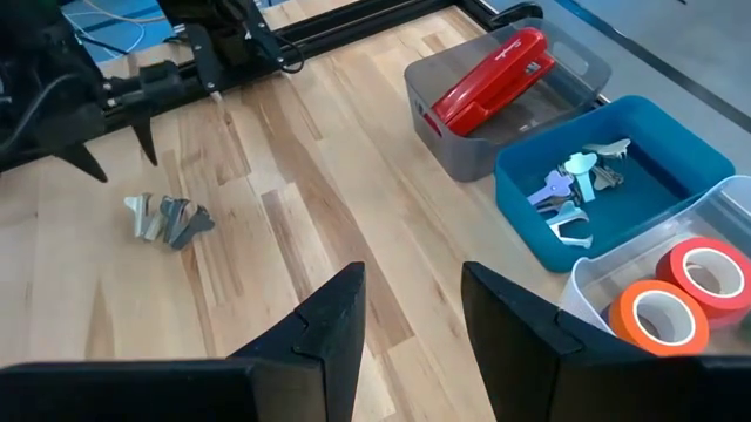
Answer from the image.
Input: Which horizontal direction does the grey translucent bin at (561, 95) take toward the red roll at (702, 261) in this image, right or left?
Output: Right.
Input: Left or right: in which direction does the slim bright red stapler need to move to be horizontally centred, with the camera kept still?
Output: Left.
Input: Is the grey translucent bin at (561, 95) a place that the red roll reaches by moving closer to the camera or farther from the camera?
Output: Farther.
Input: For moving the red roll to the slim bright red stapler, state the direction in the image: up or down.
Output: Up.
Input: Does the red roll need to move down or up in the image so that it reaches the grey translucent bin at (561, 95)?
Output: Up.
